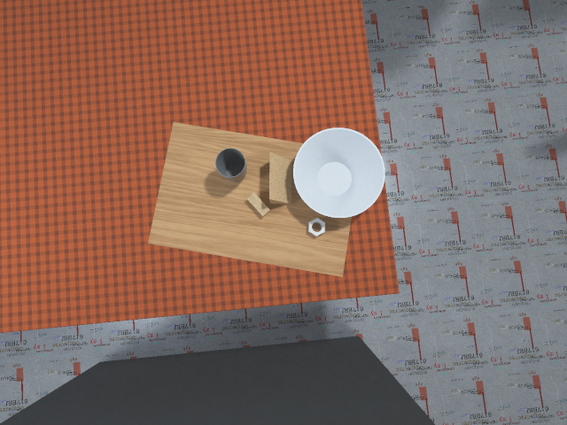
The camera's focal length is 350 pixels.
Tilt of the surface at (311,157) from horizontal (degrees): 53
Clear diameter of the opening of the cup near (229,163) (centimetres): 6
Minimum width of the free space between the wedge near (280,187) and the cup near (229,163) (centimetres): 5
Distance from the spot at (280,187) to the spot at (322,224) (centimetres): 14
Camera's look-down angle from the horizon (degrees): 84
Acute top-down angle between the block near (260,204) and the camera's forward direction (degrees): 42
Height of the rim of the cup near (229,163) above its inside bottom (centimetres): 10
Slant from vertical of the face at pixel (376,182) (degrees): 37
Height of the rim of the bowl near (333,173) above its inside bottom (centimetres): 8
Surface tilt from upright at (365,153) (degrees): 37
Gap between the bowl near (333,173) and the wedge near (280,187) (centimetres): 4
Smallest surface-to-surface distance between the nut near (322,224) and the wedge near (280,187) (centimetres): 6
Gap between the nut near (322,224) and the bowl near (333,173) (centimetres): 4
